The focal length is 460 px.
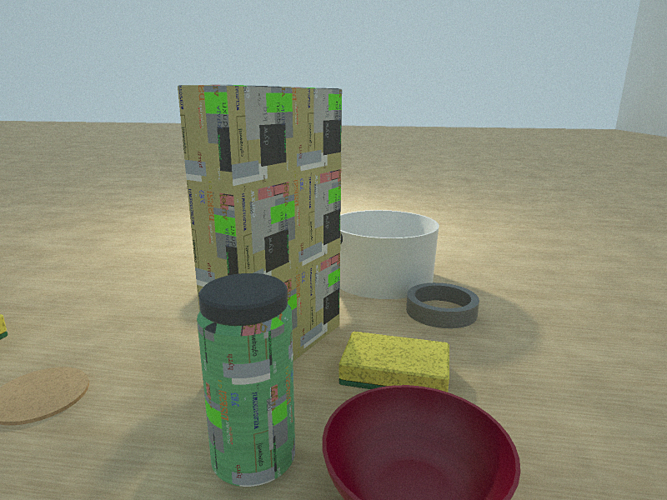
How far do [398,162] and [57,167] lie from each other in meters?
1.448

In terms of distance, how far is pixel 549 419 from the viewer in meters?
0.425

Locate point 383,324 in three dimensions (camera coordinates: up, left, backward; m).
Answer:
(-0.098, -0.066, -0.601)

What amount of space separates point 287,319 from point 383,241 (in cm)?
34.3

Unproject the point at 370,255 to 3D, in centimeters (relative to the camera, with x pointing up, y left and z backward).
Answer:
(-0.8, -5.3, -65.7)

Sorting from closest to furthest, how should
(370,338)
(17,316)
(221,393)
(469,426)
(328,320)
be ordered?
(221,393), (469,426), (370,338), (328,320), (17,316)

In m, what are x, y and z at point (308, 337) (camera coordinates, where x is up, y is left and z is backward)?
(-0.102, 0.030, -0.533)

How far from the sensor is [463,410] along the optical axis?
1.239 ft

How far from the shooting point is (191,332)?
22.79 inches

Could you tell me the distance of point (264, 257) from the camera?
0.438m

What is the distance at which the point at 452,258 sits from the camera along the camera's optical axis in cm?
84.8

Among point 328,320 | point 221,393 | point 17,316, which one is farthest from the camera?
point 17,316

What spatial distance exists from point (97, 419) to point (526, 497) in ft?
1.219

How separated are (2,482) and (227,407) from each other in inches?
7.69

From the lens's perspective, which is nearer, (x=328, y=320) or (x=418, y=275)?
(x=328, y=320)

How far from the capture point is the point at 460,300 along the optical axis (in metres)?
0.654

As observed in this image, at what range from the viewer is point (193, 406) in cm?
44.0

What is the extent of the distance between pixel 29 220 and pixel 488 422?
1.140 meters

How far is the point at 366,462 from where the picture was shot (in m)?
0.364

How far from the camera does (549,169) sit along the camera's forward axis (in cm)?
191.7

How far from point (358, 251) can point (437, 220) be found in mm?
504

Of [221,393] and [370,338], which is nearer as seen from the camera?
[221,393]

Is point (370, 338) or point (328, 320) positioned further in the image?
point (328, 320)
